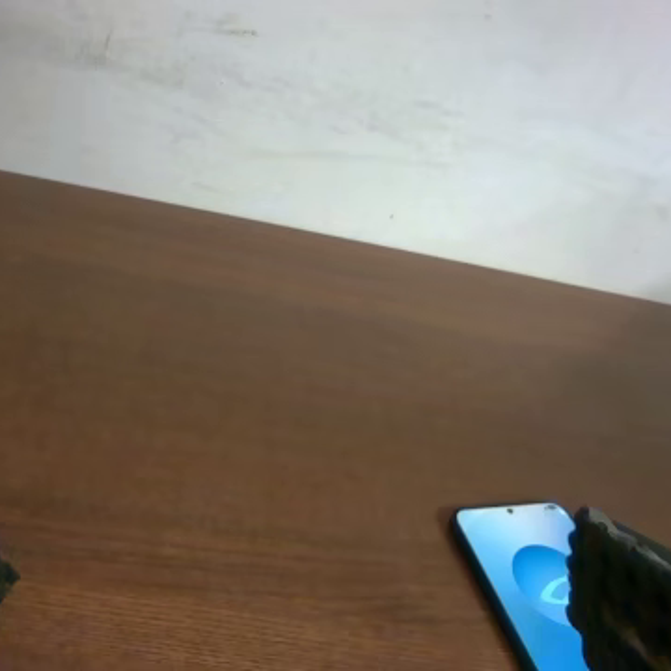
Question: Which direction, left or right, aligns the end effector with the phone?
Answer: right

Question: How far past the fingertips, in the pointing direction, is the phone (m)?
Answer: 0.172

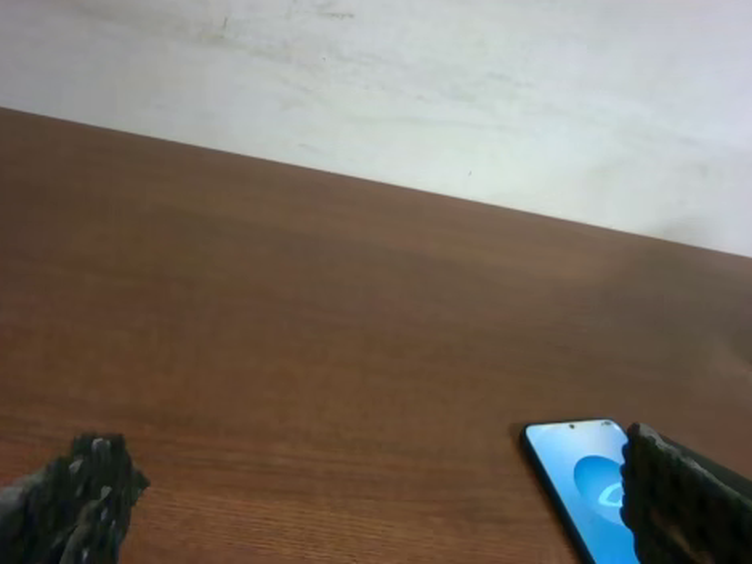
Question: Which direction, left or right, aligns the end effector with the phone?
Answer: right

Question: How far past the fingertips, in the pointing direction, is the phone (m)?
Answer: 0.172

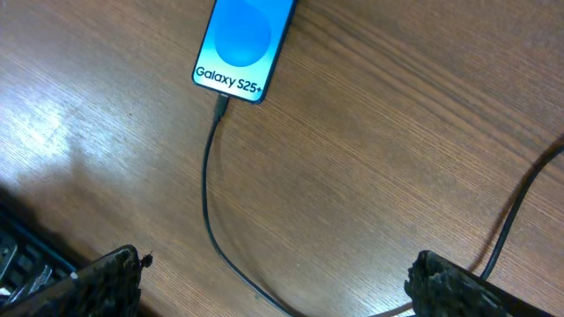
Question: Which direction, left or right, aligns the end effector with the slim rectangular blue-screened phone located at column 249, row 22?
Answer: left

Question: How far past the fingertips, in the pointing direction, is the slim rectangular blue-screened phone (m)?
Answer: 0.220

